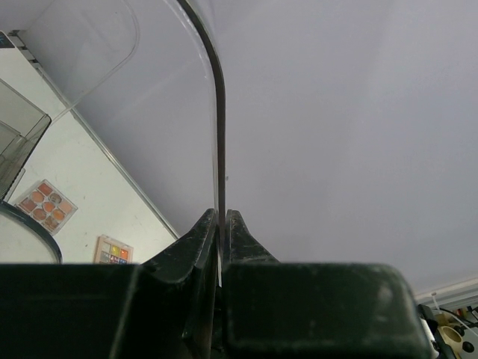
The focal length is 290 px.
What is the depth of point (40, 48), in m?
0.616
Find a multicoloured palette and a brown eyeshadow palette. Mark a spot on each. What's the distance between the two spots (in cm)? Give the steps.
Multicoloured palette: at (112, 252), depth: about 52.8 cm
Brown eyeshadow palette: at (43, 202), depth: about 45.8 cm
Offset across the image: about 12.4 cm
Depth offset = 52.8 - 45.8 = 7.0 cm
Total distance = sqrt(offset across the image^2 + depth offset^2) = sqrt(12.4^2 + 7.0^2) = 14.2 cm
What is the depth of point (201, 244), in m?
0.096
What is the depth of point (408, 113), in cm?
56.4
